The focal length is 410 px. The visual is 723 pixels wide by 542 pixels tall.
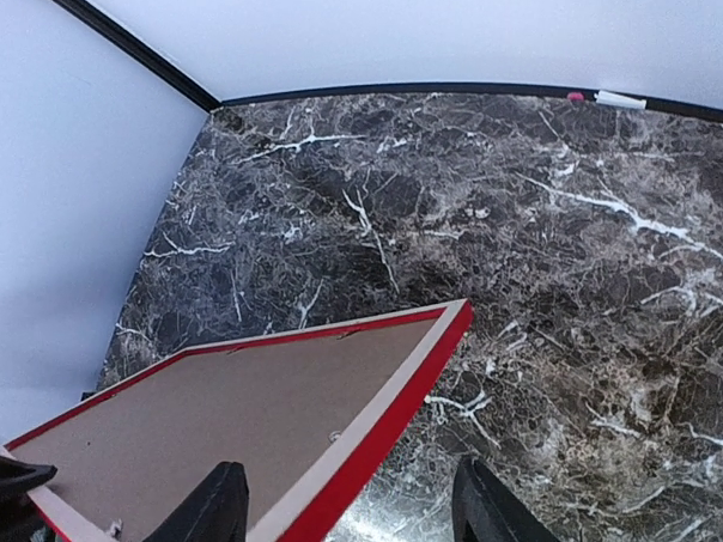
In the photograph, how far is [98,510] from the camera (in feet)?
0.55

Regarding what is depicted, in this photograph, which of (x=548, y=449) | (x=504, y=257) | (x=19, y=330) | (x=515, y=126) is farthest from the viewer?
(x=19, y=330)

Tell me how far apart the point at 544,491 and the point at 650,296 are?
20.3 cm

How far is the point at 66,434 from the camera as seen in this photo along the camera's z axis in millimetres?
319

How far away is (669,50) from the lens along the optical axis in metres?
0.30

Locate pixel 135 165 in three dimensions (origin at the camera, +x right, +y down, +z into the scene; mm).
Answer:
(-477, -225, 760)

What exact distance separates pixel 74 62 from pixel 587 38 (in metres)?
0.85

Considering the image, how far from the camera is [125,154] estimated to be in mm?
736

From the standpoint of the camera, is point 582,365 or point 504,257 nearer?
point 582,365

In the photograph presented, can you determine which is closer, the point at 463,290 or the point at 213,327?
the point at 463,290

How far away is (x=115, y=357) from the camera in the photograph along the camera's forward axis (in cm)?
70.8

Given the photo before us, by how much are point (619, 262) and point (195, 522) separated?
0.40 metres

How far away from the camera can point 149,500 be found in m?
0.17

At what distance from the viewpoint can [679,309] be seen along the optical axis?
298 millimetres

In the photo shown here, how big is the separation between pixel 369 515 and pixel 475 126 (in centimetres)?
46.1

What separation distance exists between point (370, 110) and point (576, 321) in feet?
1.32

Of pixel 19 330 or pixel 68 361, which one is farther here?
pixel 68 361

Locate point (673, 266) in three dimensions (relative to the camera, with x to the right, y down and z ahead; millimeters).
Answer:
(295, -5, 311)

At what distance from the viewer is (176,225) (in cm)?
72.9

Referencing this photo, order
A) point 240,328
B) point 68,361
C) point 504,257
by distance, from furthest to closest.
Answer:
point 68,361 > point 240,328 > point 504,257

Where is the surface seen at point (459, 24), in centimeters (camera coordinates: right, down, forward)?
(11.7, -29.2, 41.7)

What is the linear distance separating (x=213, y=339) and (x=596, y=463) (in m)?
0.52

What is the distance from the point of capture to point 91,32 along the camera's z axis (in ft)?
1.96
